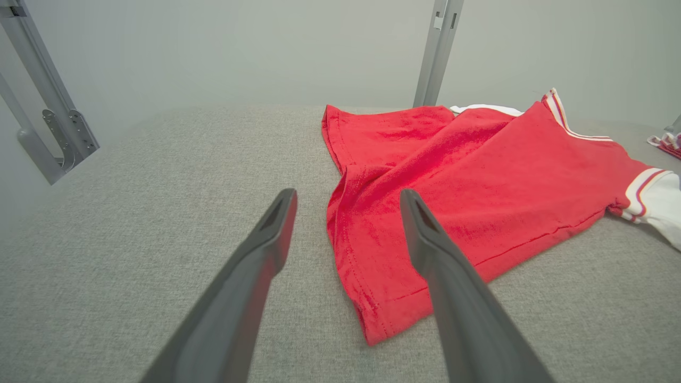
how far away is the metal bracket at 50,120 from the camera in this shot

Approximately 0.676 meters.

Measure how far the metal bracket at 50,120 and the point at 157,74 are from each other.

Approximately 0.344 meters.

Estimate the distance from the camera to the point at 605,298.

Approximately 0.182 meters.

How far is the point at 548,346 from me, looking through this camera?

Approximately 0.161 meters.

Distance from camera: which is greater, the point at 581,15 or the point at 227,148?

The point at 581,15.

